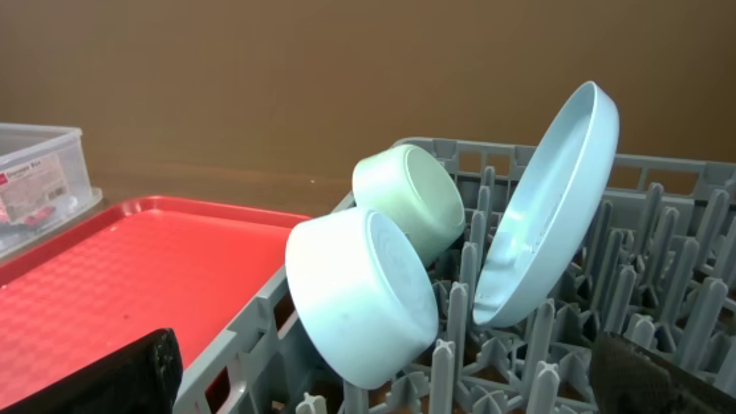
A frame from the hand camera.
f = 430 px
Q: Let me know the depth of the spot at pixel <340, 378>. Report lengths in millimetres. Reply in plain English.
A: Looking through the camera, the spot at pixel <340, 378> is about 312 mm away.
Q: Which is farther out, the spot at pixel <94, 236> or the spot at pixel <73, 5>? Reply in plain English.
A: From the camera's viewpoint, the farther of the spot at pixel <94, 236> and the spot at pixel <73, 5> is the spot at pixel <73, 5>.
Q: Could you work out the distance between the spot at pixel <73, 5> and the spot at pixel <365, 408> (millimetres)? Reply in plain English.
A: The distance of the spot at pixel <73, 5> from the spot at pixel <365, 408> is about 751 mm.
Q: Estimate the camera's range to the spot at pixel <419, 339>. Report lengths in millimetres. Reply in plain English.
A: The spot at pixel <419, 339> sits 252 mm from the camera.
Q: Checking: how far is the spot at pixel <649, 139> from my camera right now (millimetres)? Reply in plain English.
A: From the lens, the spot at pixel <649, 139> is about 528 mm away.
Q: Say the depth of the spot at pixel <484, 120>. Report lengths in millimetres. Reply in plain English.
A: Measured from the camera, the spot at pixel <484, 120> is 573 mm away.
Q: Quick sanity check: the spot at pixel <365, 408> more than 100 mm out from the camera?
A: Yes
